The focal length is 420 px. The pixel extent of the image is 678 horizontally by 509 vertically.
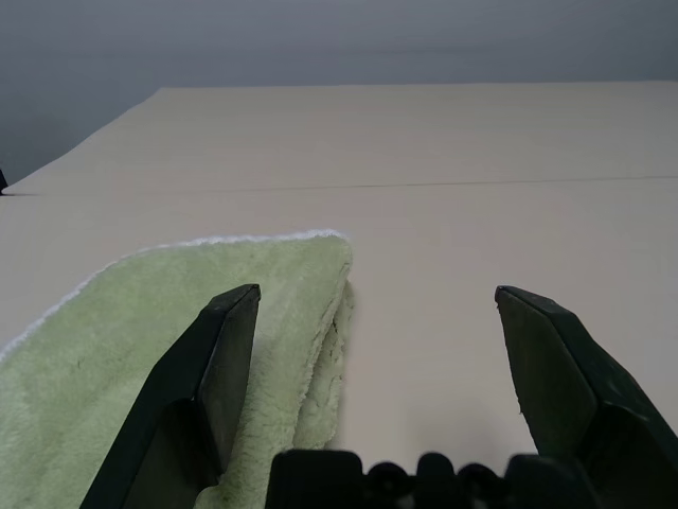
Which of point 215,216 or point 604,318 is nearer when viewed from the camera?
point 604,318

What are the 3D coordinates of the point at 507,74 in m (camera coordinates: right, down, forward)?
(0.329, -0.362, 0.818)

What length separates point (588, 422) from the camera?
0.074 m

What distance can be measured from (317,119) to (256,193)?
0.845ft

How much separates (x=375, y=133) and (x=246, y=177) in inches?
7.94

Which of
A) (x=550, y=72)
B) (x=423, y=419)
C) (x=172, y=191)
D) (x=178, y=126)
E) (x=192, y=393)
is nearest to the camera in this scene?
(x=192, y=393)

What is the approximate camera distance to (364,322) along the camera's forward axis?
0.802 ft

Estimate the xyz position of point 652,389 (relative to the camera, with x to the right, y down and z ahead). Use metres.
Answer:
(0.149, 0.062, 0.200)

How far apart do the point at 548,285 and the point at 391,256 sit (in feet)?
0.341

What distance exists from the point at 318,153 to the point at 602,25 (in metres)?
0.671

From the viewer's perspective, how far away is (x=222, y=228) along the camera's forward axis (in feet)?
1.115

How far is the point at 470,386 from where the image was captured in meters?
0.205

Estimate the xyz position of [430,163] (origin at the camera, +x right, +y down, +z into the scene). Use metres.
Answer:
(0.098, -0.103, 0.453)

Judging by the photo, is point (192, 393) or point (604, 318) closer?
point (192, 393)

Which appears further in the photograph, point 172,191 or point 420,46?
point 420,46

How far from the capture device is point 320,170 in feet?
1.447

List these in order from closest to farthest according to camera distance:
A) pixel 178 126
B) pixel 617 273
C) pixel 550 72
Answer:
pixel 617 273, pixel 178 126, pixel 550 72

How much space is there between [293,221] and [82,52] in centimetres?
74.4

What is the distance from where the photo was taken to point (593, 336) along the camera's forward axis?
0.231 meters

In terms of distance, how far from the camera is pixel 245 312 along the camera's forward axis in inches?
4.30

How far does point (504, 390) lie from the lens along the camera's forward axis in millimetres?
203

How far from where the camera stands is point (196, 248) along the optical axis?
220 mm

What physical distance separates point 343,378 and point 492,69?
2.602ft
